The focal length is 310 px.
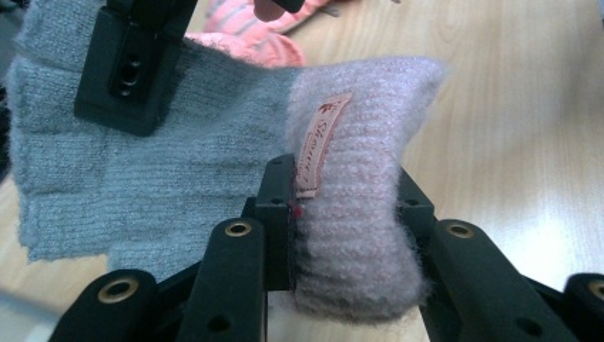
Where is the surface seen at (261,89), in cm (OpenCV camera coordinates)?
(-1.8, -3.6, 13.4)

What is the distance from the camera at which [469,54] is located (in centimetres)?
29.3

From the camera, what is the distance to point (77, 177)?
0.112 metres

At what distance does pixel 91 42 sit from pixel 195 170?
5.0 cm

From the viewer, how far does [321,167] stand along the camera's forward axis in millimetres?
88

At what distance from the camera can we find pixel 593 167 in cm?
21.7

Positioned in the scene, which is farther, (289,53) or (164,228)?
(289,53)

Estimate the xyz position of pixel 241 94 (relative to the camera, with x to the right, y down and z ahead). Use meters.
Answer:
(-0.025, -0.032, 0.130)

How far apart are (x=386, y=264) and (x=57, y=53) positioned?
4.87 inches

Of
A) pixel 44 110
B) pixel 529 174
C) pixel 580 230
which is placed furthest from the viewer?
pixel 529 174

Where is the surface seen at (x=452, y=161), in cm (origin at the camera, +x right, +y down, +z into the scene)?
(11.9, -0.8, 24.5)

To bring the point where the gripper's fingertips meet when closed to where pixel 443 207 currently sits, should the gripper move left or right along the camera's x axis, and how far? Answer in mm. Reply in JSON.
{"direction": "right", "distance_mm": 96}

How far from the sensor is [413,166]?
0.251 m

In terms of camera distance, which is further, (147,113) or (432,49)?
(432,49)

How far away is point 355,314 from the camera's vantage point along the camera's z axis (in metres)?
0.076

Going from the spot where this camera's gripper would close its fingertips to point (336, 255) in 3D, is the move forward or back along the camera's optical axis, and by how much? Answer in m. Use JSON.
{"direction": "back", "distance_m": 0.035}

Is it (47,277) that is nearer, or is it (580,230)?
(580,230)

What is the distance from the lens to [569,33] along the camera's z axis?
27.7 cm

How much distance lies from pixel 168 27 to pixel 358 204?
69 mm

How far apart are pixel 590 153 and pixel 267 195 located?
0.854 ft

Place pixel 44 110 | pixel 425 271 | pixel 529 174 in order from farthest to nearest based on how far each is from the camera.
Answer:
pixel 529 174
pixel 44 110
pixel 425 271

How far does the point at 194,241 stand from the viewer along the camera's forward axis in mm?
110

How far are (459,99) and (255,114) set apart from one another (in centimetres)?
21.9

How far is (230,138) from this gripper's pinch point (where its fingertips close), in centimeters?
4.2

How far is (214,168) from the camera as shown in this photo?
0.378ft

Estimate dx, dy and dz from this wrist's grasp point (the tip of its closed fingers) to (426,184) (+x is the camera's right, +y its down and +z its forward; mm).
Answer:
(88, 3, 128)
